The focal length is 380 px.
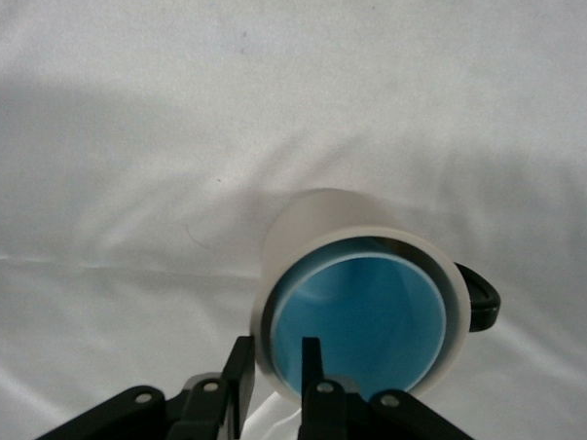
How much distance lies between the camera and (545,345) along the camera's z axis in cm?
27.9

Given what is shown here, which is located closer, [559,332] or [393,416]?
[393,416]

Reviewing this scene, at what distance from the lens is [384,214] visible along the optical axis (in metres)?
0.217

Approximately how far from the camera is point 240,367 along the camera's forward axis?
0.134 meters

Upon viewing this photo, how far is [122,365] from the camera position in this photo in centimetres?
25.2

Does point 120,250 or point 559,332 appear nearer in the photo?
point 120,250

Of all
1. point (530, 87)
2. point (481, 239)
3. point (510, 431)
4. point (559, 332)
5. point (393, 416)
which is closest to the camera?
point (393, 416)

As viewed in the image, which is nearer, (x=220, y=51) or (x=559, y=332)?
(x=220, y=51)

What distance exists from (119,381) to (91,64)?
7.85 inches

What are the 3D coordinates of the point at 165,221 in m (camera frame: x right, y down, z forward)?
(-0.076, 0.001, 0.225)

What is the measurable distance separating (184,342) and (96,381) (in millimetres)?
66

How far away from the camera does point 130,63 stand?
199mm

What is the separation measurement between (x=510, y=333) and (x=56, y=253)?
0.311m

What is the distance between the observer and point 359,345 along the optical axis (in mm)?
196

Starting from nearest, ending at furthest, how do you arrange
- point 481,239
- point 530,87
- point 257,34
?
point 257,34 < point 530,87 < point 481,239

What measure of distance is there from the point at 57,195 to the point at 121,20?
0.331 ft

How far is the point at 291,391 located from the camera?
0.513 feet

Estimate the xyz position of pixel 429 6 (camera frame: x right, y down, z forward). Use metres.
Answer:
(0.073, -0.115, 0.202)

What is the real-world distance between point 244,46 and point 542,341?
0.292 meters

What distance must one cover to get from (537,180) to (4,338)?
35.4cm

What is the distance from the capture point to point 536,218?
24.6cm

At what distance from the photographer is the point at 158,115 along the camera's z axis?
8.16 inches

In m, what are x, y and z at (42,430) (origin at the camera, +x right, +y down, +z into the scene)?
(-0.175, 0.147, 0.262)
